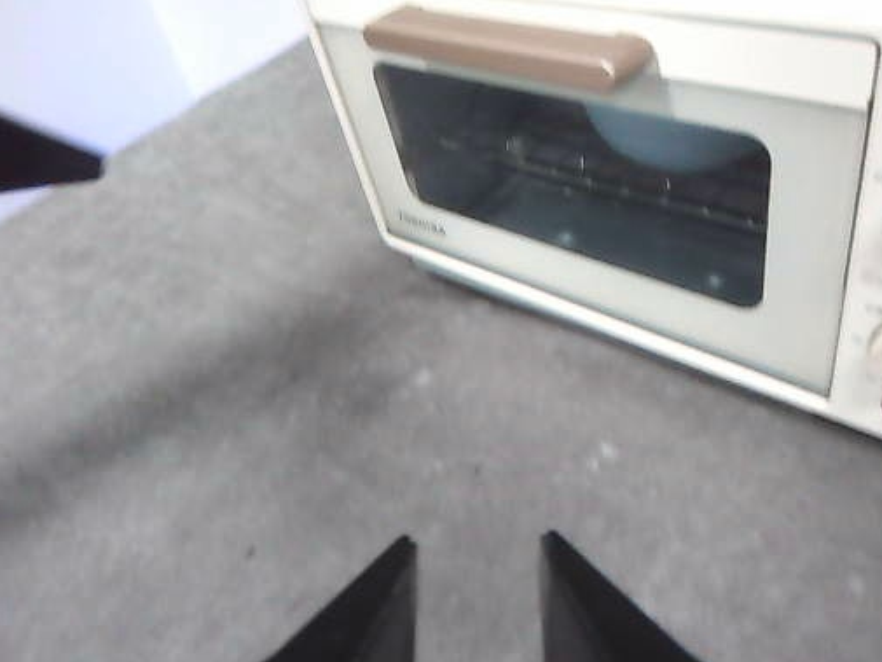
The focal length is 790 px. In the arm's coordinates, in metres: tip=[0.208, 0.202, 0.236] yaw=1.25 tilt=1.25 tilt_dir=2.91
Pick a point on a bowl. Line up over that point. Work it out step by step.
Bowl: at (671, 138)
Where the gripper would land: below the picture
Gap right in the picture ≈ 0.068 m
Gap up in the picture ≈ 0.233 m
Picture right, in the arm's axes = (cos(yaw), sin(yaw)) = (cos(1.25), sin(1.25)) = (0.315, 0.949)
Picture up, in the arm's axes = (-sin(yaw), cos(yaw)) = (-0.949, 0.315)
Move = gap right × picture right + gap up × picture up = 0.068 × (0.315, 0.949) + 0.233 × (-0.949, 0.315) = (-0.200, 0.138) m
Goal = tip + move = (0.208, 0.202) + (-0.200, 0.138) = (0.008, 0.340) m
Distance to move = √((-0.200)² + 0.138²) = 0.243 m
Already lined up (within 0.02 m)? 0.243 ≥ 0.02, so no
